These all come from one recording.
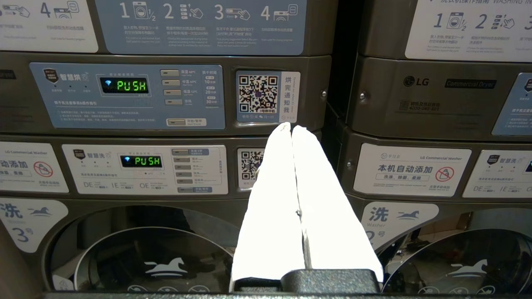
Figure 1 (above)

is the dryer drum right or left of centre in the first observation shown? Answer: right
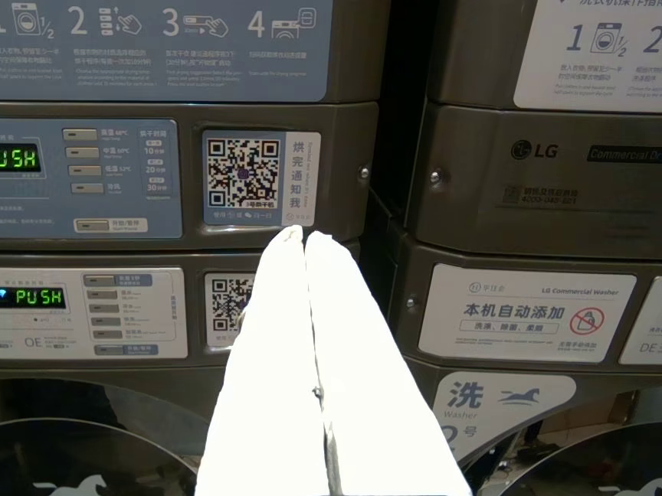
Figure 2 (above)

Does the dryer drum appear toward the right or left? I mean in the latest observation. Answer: right
